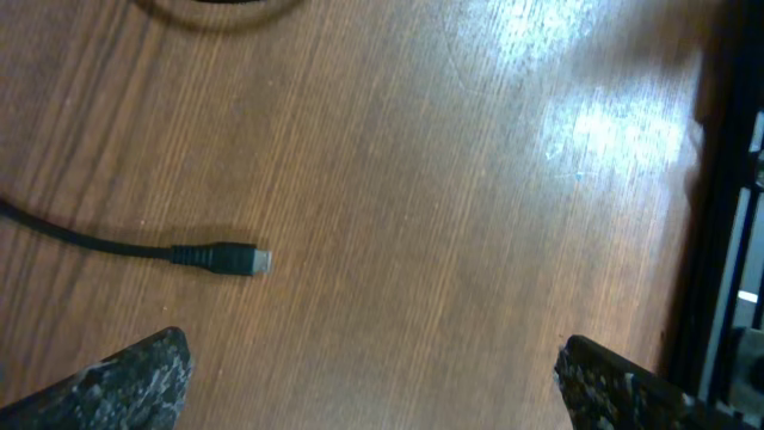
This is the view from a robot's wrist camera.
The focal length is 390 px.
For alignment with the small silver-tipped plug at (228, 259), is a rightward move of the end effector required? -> no
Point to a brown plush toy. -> not in this picture
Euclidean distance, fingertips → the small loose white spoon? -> not in view
